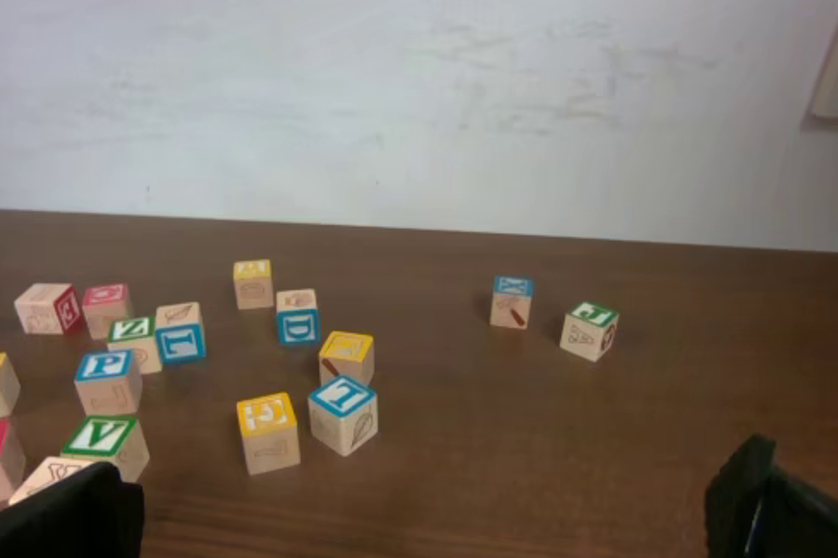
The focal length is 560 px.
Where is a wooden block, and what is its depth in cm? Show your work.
Position in the image: (344, 400)
Endpoints: (313, 391), (373, 434)
Apparent size = √((373 - 313)² + (434 - 391)²) = 74 px
True size ≈ 4.6 cm
Depth = focal length × true size / apparent size = 560 × 4.6 / 74 = 34.8 cm
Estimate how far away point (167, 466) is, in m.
0.33
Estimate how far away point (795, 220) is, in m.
0.59
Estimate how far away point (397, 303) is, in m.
0.50
